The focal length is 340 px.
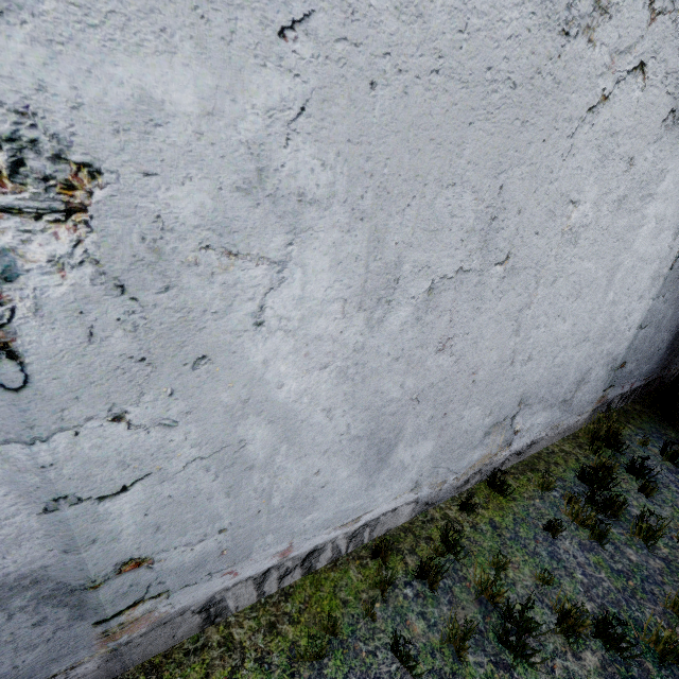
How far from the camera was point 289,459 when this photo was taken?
2914 millimetres

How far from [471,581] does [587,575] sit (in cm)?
153

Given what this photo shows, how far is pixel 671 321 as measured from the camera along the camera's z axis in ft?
22.1

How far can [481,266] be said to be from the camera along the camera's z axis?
3068 millimetres

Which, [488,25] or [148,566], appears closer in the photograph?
[488,25]

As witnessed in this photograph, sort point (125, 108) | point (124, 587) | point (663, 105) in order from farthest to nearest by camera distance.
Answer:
point (663, 105)
point (124, 587)
point (125, 108)

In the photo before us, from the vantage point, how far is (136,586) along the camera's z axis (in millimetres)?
2668

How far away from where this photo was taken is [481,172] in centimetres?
258

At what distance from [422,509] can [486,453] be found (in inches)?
49.1

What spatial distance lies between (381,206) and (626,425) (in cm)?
791

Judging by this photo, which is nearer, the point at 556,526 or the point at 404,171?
the point at 404,171

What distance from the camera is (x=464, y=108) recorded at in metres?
2.26

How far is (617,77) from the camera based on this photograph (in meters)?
2.88

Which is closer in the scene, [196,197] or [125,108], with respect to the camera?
[125,108]

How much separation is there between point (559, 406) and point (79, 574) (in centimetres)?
644

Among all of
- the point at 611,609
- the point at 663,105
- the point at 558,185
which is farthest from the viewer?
the point at 611,609

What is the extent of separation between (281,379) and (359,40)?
2055mm

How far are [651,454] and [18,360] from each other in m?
9.00

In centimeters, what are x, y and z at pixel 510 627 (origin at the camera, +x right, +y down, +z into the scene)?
(167, 281, 331)

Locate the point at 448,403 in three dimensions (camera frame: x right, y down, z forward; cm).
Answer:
(123, 72, 383)

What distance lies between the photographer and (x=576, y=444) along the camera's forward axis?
641 centimetres

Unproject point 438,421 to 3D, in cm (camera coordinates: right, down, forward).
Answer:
(114, 94, 390)

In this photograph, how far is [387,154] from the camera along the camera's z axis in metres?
2.13
